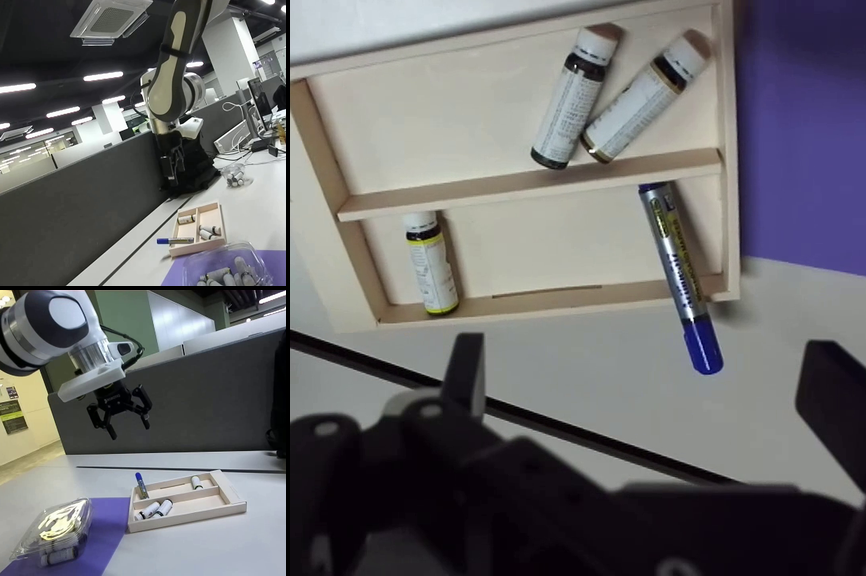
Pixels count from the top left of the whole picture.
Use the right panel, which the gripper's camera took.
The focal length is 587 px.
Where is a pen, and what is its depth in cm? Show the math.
Pixel: (680, 275)
Endpoints: (654, 184), (712, 374)
Span in the image = √((712 − 654)² + (374 − 184)²) = 199 px
True span ≈ 12.3 cm
Depth = focal length × true span / span in the image = 587 × 12.3 / 199 = 36.3 cm
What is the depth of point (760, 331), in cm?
41.6
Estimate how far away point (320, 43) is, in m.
0.350
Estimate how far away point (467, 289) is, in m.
0.423
